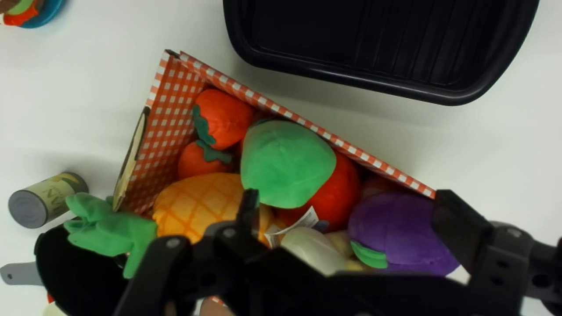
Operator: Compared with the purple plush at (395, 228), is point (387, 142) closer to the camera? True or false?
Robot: False
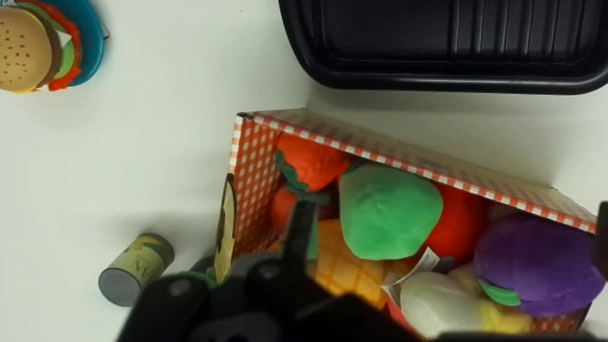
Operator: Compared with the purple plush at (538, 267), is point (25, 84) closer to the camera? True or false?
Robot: False
